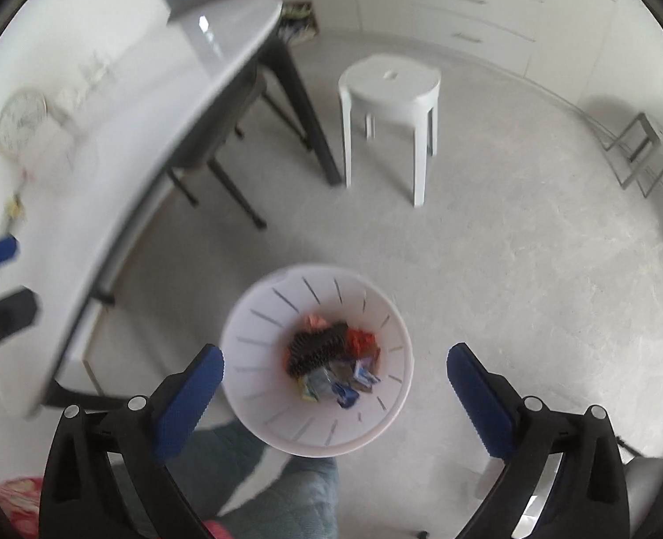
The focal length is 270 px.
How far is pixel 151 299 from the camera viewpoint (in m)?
1.02

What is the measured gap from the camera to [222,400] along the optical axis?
823 mm

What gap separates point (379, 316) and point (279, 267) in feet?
2.03

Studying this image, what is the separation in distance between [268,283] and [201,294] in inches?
29.56

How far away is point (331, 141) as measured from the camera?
3.631 ft

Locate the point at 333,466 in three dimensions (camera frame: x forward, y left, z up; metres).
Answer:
(0.595, -0.004, -0.531)

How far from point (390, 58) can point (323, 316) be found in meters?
0.78

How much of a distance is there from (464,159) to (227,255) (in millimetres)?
1036

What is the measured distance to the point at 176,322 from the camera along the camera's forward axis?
95.9 cm

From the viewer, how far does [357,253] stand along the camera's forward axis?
2.987 feet

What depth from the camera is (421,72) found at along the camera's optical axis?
59.8 centimetres

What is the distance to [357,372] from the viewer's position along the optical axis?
422mm

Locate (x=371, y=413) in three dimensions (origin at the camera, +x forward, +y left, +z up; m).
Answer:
(0.351, -0.057, -0.208)

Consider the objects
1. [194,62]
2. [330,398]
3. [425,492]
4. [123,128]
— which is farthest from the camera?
[425,492]

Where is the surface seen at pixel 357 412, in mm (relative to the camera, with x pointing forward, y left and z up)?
(395, -42, -232)

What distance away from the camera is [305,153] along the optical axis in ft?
3.62

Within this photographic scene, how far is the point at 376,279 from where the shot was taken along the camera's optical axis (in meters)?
0.87

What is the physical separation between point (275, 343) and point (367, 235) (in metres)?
0.57

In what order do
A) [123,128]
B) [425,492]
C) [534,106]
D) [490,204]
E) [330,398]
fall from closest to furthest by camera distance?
[123,128], [330,398], [425,492], [490,204], [534,106]

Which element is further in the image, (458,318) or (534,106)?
(534,106)

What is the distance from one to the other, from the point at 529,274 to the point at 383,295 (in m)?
0.78

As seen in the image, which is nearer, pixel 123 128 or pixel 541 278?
pixel 123 128

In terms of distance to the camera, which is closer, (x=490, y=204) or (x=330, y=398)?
(x=330, y=398)
